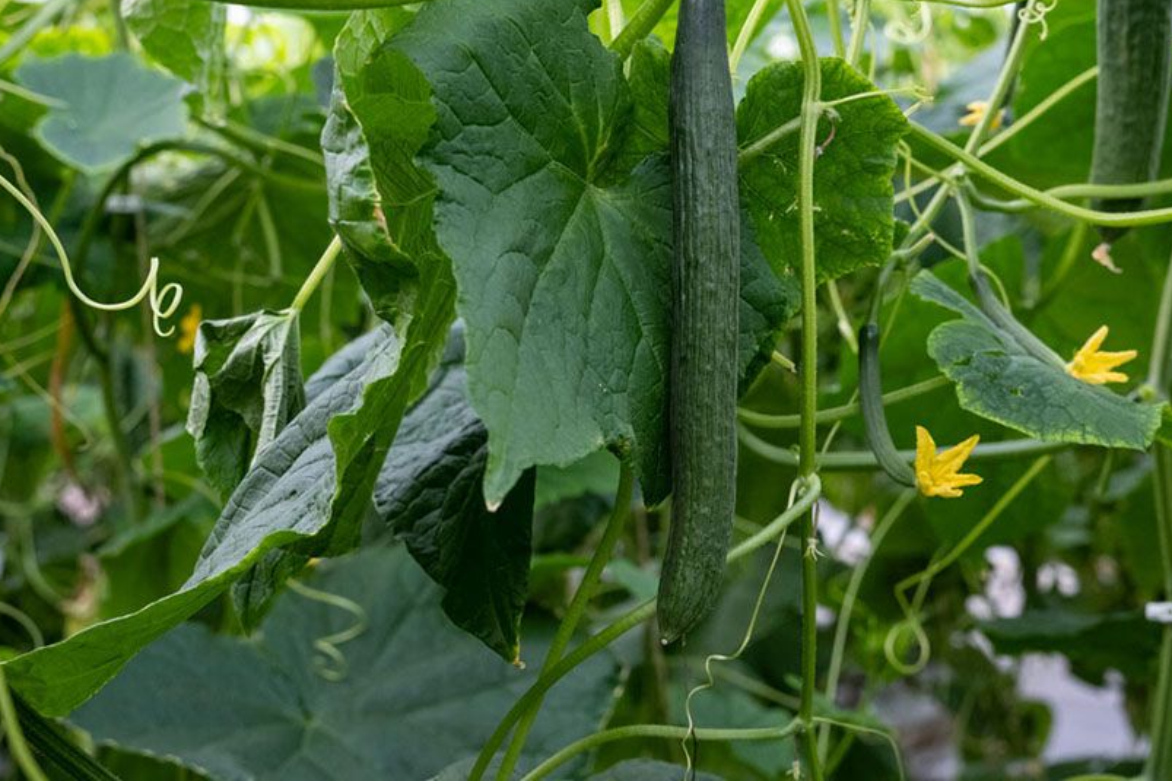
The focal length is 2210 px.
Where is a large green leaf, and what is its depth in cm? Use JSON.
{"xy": [537, 221], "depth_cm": 103.1}
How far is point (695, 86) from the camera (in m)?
1.028
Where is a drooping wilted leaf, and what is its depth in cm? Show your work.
Location: (459, 510)
Edge pixels: (453, 330), (505, 659)
Size in the image = √((505 - 453)² + (659 - 330)²) = 333 px
Real size ≈ 17.8 cm
Distance = focal length · real size / size in the image = 2210 · 17.8 / 333 = 118.1 cm
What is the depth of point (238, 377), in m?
1.174
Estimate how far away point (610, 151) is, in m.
1.092
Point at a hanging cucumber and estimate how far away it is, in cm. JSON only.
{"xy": [701, 316], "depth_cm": 101.4}
